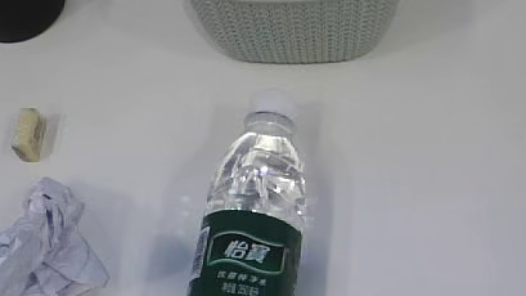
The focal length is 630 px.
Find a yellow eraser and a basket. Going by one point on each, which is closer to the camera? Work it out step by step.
Yellow eraser: at (31, 128), depth ≈ 44.5 cm
Basket: at (274, 5), depth ≈ 38.3 cm
Depths: 38.3 < 44.5
Answer: basket
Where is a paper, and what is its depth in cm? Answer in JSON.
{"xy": [39, 263], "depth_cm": 37.0}
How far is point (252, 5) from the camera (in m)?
0.39
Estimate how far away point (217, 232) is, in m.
0.35
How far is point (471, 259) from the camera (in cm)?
37.6
